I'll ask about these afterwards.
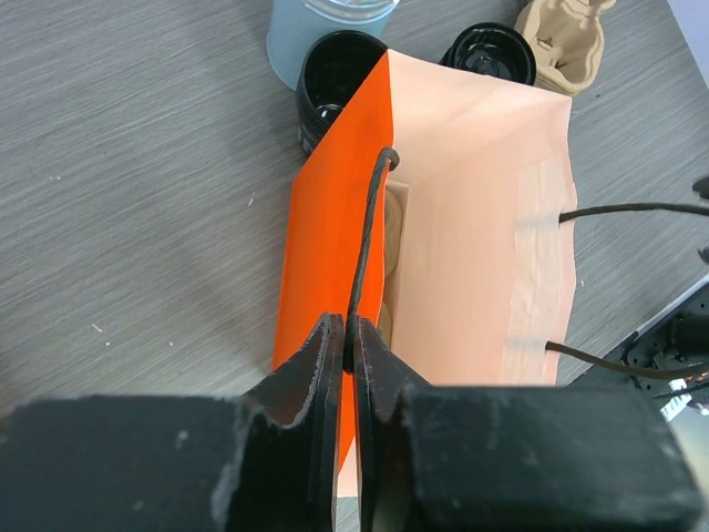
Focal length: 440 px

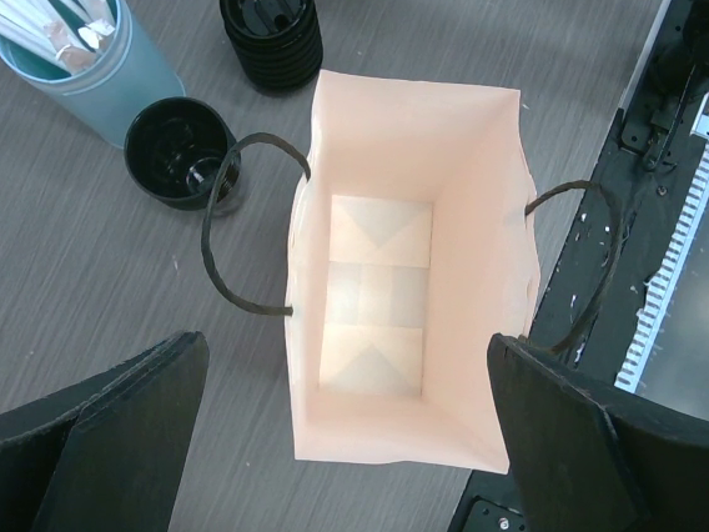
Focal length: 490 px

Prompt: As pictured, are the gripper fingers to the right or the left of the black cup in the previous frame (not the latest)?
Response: Left.

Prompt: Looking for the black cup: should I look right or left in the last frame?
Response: Left.

